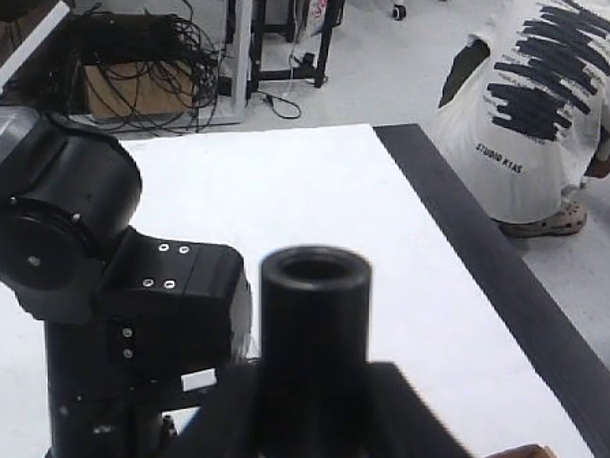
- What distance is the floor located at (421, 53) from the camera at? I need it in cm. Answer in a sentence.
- The camera sees the floor located at (421, 53) at a depth of 262.8 centimetres.
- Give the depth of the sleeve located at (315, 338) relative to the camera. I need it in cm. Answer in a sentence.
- The camera is separated from the sleeve located at (315, 338) by 10.1 centimetres.
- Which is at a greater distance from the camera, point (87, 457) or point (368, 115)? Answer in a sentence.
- Between point (87, 457) and point (368, 115), the greater distance from the camera belongs to point (368, 115).
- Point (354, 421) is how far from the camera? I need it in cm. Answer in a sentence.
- The range from the camera to point (354, 421) is 10.9 centimetres.
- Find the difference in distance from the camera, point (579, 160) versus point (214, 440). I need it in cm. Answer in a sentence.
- Point (579, 160) is more remote from the camera than point (214, 440) by 151.7 centimetres.
